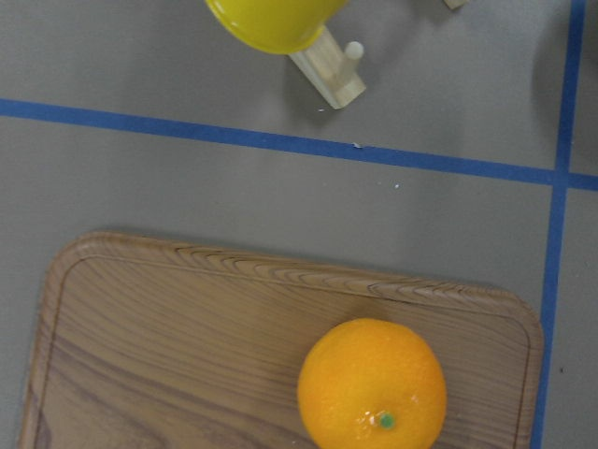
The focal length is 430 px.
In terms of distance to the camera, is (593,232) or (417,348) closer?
(417,348)

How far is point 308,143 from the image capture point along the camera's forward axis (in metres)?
0.271

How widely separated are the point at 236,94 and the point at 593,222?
0.806 ft

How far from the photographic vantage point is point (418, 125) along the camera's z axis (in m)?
0.276

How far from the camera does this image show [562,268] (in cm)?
28.2

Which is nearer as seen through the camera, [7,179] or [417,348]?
[417,348]

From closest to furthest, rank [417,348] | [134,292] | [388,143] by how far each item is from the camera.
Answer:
1. [417,348]
2. [134,292]
3. [388,143]

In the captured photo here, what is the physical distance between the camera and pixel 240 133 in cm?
26.8

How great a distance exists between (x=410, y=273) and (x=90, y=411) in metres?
0.206

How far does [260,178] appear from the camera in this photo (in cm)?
26.8

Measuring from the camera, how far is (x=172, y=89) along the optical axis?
26.5 cm

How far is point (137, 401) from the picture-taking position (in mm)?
247

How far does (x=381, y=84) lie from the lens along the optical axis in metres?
0.275

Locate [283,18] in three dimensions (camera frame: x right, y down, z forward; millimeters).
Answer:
(-7, -94, 195)

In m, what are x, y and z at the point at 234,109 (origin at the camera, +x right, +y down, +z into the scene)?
(-0.040, -0.072, 0.268)

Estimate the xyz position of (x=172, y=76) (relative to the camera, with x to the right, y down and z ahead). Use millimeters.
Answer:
(-77, -92, 265)

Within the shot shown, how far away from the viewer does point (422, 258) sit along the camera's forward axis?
0.275m

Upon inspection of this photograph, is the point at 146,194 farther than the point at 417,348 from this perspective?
Yes

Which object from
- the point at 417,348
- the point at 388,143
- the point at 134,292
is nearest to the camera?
the point at 417,348

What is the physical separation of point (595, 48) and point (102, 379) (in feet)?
1.222

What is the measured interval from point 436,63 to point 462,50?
19mm

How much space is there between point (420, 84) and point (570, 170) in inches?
4.50

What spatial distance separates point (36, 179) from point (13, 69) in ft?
0.221
